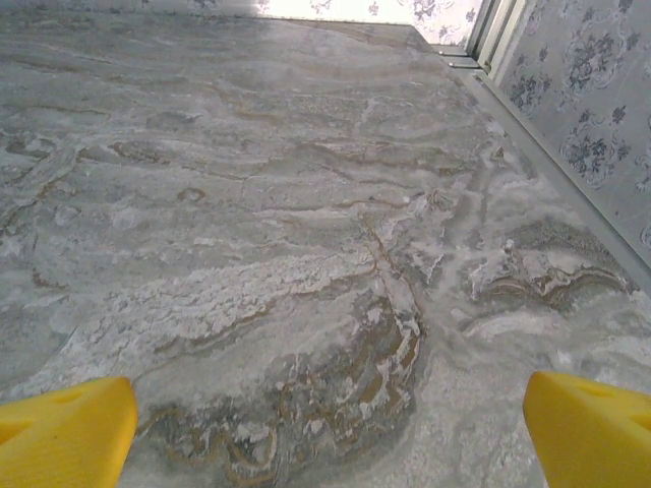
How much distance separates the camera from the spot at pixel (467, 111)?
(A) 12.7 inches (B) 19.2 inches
A
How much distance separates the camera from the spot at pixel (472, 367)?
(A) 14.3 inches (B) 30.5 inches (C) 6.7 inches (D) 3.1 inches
C
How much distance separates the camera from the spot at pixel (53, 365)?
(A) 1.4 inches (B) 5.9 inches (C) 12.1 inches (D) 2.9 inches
B
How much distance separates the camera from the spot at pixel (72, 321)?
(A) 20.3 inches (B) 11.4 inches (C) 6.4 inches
C
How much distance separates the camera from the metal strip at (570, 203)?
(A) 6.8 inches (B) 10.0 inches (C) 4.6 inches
B
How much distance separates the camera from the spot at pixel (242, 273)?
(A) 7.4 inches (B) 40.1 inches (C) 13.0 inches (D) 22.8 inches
A
